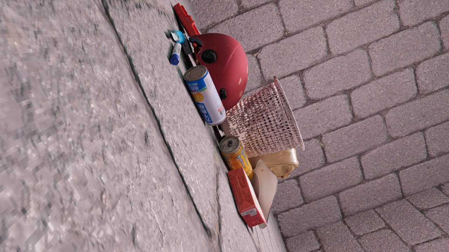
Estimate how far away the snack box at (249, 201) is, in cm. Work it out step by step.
Opposite edges: (238, 168), (261, 228)
Actual size ≈ 15.9 cm
Size in pixels = sqrt((261 - 238)^2 + (228 - 168)^2) = 64 px
Focal length ≈ 320 px
Depth = focal length * actual size / size in pixels = 320 * 15.9 / 64 = 79.5 cm
